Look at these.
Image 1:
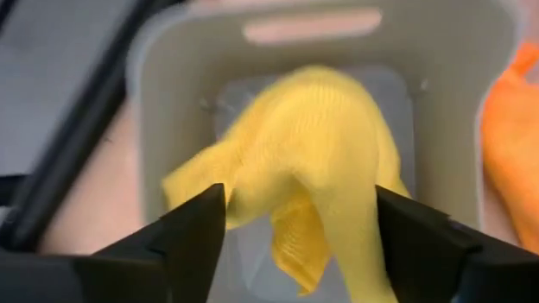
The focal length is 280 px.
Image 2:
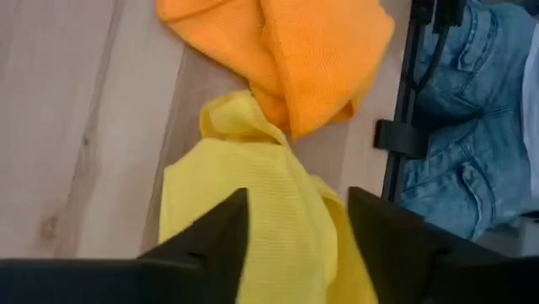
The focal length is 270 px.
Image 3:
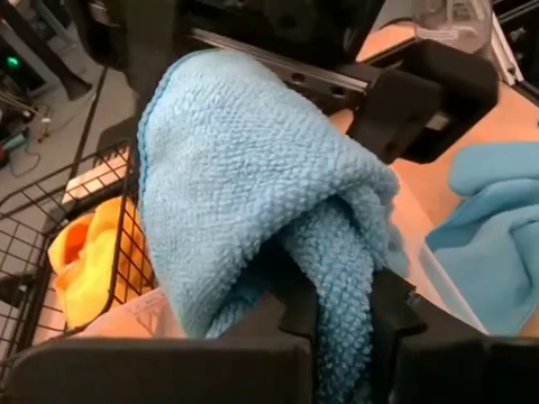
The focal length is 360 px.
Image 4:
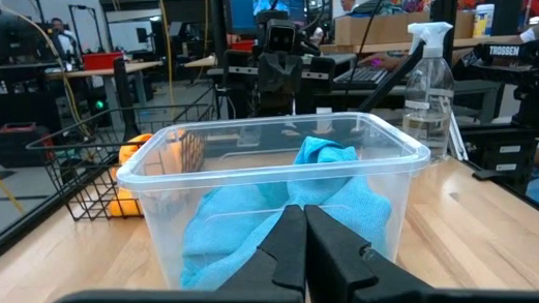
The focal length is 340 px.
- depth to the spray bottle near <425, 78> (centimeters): 62.4
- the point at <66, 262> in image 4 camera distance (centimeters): 41.0
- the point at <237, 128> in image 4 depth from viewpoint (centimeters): 41.7
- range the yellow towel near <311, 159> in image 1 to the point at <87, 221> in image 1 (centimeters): 18.6
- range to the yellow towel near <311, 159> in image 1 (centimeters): 9.5
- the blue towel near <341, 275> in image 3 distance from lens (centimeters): 7.3
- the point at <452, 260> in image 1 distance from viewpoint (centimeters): 6.2
